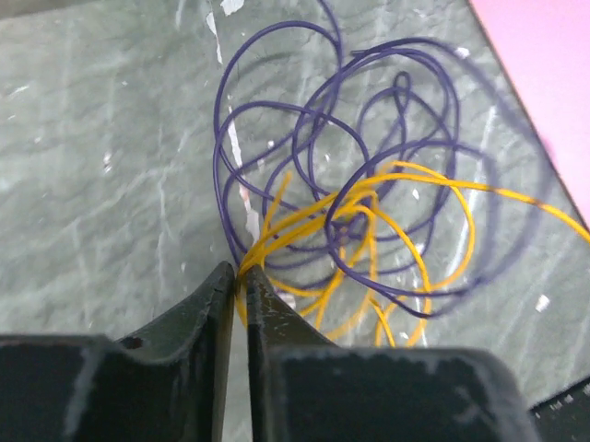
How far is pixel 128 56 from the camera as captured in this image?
0.440 ft

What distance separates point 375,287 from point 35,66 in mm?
167

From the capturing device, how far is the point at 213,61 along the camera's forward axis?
0.147 m

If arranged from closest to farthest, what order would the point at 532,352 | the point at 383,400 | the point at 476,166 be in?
the point at 383,400 < the point at 476,166 < the point at 532,352

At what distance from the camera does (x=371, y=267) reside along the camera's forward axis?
19.6cm

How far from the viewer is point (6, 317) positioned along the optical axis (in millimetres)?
132

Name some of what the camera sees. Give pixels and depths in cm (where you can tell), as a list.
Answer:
- table (5,184): 12.5 cm
- yellow strand (300,226)

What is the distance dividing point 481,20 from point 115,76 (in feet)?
0.548

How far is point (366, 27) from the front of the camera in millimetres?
171

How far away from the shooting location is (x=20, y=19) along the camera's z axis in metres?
0.119

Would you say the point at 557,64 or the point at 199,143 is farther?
the point at 557,64

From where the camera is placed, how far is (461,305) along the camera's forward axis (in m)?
0.228

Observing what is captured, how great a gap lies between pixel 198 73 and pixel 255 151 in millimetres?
37

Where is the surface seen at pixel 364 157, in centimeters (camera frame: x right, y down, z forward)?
(3.1, -2.9, 18.3)

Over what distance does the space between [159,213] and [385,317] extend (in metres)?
0.124

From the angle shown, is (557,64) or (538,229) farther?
(538,229)

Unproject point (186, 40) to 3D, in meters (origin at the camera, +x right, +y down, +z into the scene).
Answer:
(-0.039, -0.066, 0.141)

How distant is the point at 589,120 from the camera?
23.8cm
